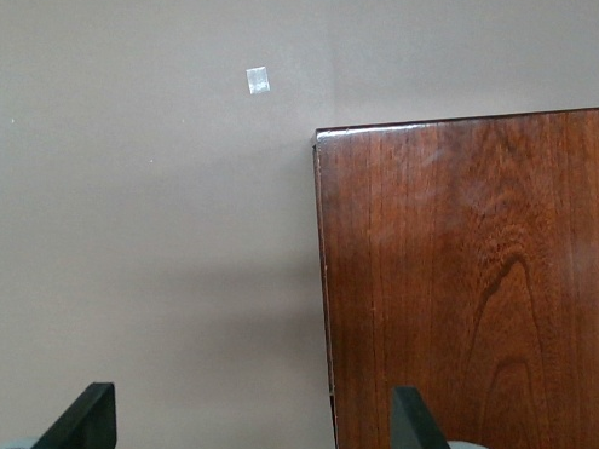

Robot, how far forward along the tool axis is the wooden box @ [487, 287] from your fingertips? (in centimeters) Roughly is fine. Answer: 22 centimeters
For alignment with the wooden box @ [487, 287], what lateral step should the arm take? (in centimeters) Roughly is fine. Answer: right by 18 centimeters
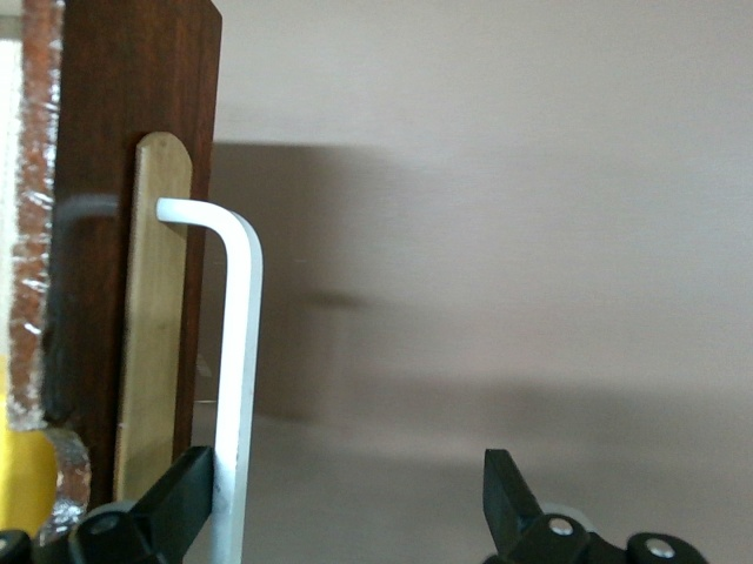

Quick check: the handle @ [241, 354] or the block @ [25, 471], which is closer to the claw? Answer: the handle
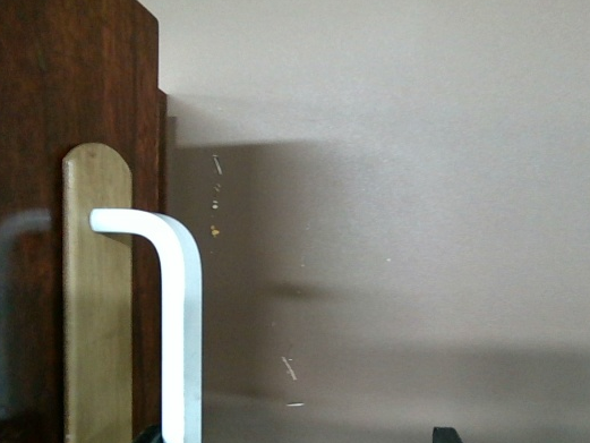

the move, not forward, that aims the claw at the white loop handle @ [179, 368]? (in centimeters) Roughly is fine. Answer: left by 4 centimeters, up by 3 centimeters
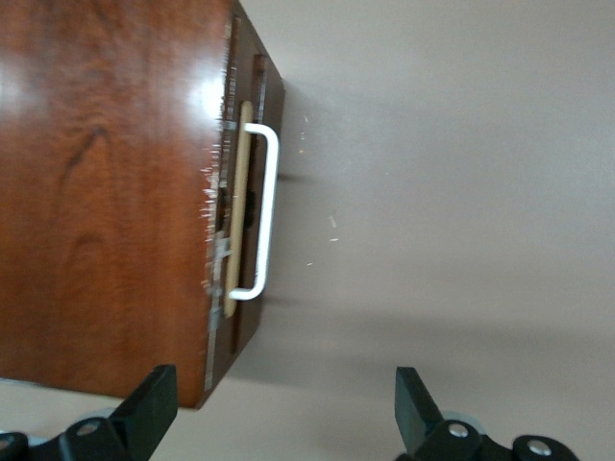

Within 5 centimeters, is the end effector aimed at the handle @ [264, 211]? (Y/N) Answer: N
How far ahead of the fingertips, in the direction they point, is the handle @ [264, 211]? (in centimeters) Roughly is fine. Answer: 19 centimeters
